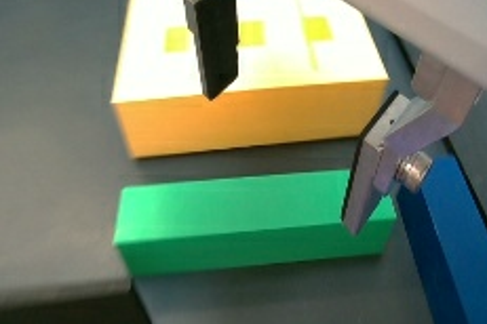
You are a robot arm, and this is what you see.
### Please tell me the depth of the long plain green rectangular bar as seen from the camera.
approx. 234 millimetres

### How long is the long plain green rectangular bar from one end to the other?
approx. 197 millimetres

